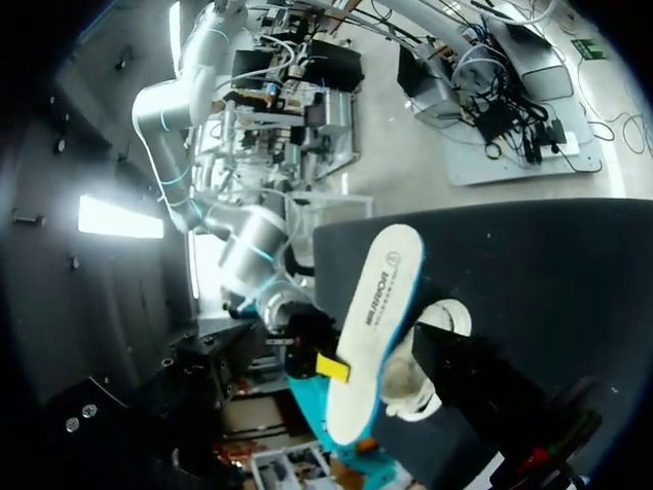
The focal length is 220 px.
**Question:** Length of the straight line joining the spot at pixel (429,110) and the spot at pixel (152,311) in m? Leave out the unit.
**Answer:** 4.67

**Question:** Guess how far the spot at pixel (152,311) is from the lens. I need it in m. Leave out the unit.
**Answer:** 2.95

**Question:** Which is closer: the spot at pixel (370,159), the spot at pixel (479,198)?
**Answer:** spot at pixel (479,198)

